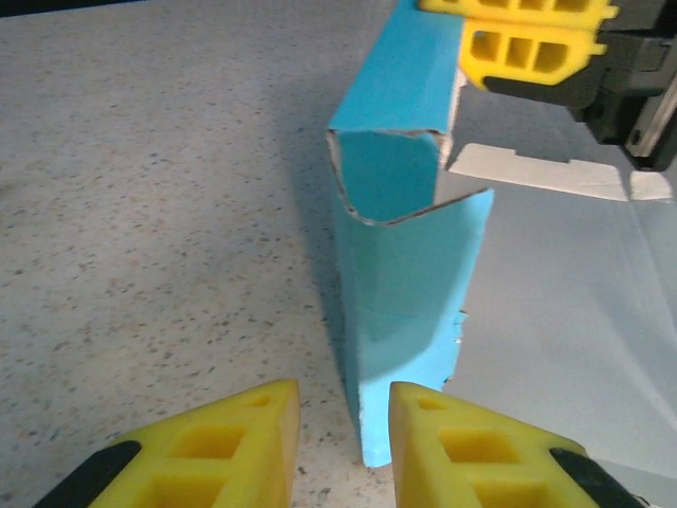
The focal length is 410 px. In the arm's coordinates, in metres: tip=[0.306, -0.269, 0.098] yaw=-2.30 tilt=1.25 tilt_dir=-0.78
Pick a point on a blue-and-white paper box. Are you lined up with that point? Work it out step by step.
Blue-and-white paper box: at (407, 286)
Going straight down, the gripper lands at: (308, 501)
Offset right in the picture: about 0.010 m
Offset up in the picture: about 0.017 m
Picture right, in the arm's axes = (cos(yaw), sin(yaw)) = (cos(-2.30), sin(-2.30)) = (-0.666, -0.746)
Picture up, in the arm's axes = (-sin(yaw), cos(yaw)) = (0.746, -0.666)
Move = offset right * picture right + offset up * picture up = 0.010 * (-0.666, -0.746) + 0.017 * (0.746, -0.666) = (0.006, -0.019) m
Goal = tip + move = (0.306, -0.269) + (0.006, -0.019) = (0.312, -0.288) m
Distance to move = sqrt(0.006^2 + (-0.019)^2) = 0.01992 m
Lined up (within 0.02 m)? 0.01992 < 0.02, so yes
